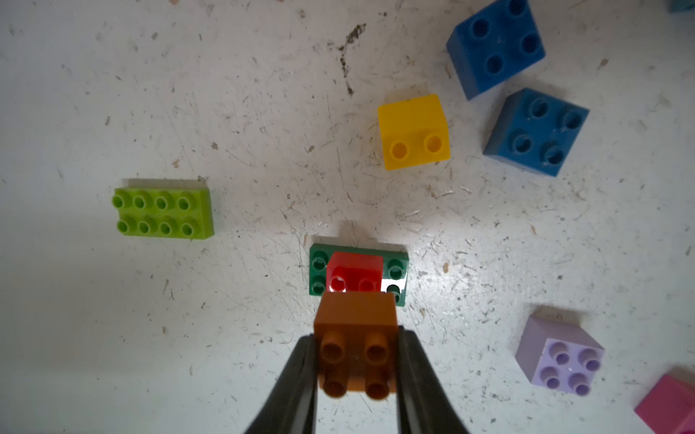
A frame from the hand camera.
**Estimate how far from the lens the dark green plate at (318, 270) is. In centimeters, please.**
15.8 centimeters.

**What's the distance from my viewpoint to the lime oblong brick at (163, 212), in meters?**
0.165 meters.

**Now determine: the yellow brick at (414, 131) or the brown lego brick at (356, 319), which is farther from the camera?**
The yellow brick.

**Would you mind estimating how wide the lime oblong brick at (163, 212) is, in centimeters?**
3.0 centimeters.

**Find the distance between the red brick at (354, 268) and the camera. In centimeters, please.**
13.7 centimeters.

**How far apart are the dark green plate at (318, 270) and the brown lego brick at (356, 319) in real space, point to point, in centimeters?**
7.5 centimeters.

